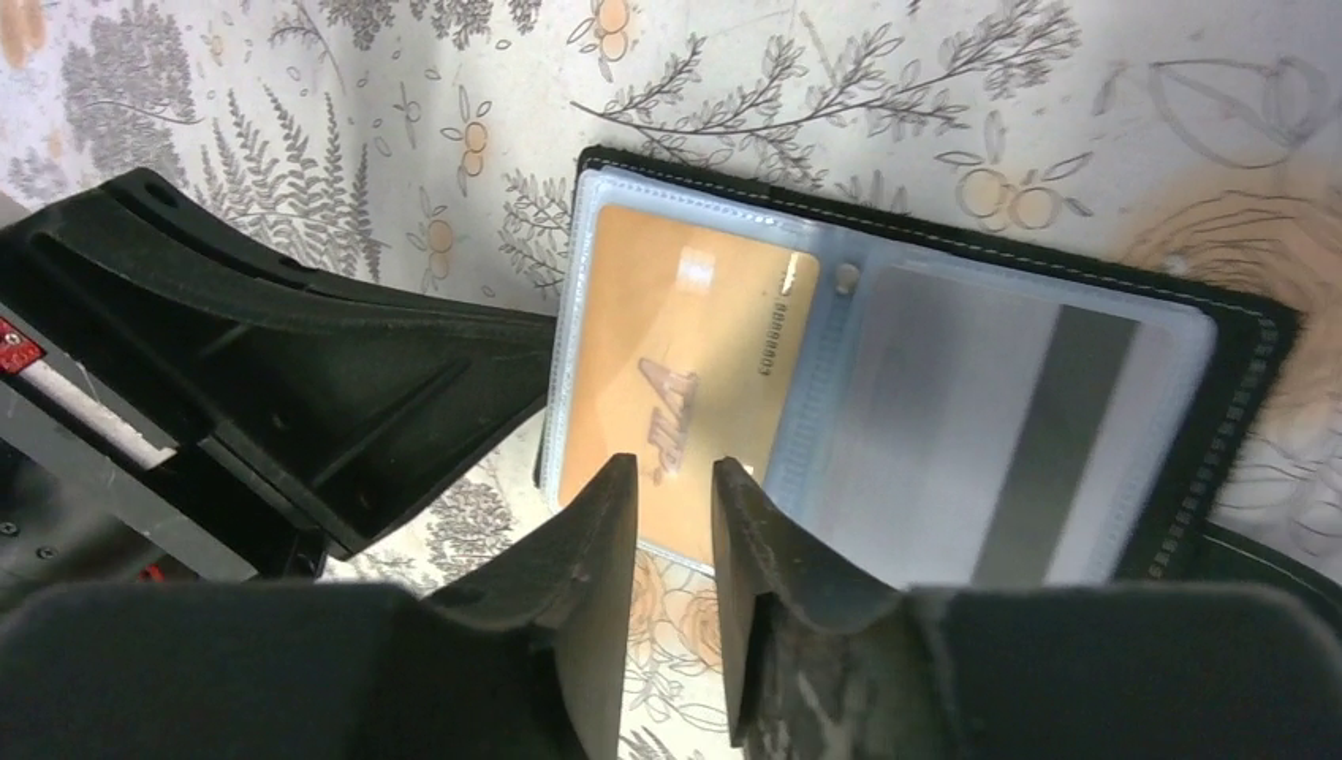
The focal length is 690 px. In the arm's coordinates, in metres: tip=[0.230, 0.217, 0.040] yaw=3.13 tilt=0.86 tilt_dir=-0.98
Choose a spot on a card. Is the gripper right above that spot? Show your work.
Card: at (697, 309)
Where the gripper would land: (728, 446)
Error right in the picture ~ -0.006 m
Error up in the picture ~ 0.033 m
Picture right, in the arm's axes = (cos(yaw), sin(yaw)) = (cos(3.13), sin(3.13)) = (-1.000, 0.012)
Picture up, in the arm's axes = (-sin(yaw), cos(yaw)) = (-0.012, -1.000)
Move = error right * picture right + error up * picture up = -0.006 * (-1.000, 0.012) + 0.033 * (-0.012, -1.000) = (0.006, -0.033) m
Target = tip + move = (0.230, 0.217) + (0.006, -0.033) = (0.236, 0.184) m
Length of the move = sqrt(0.006**2 + (-0.033)**2) = 0.034 m
Lined up (within 0.02 m)? 0.034 >= 0.02, so no
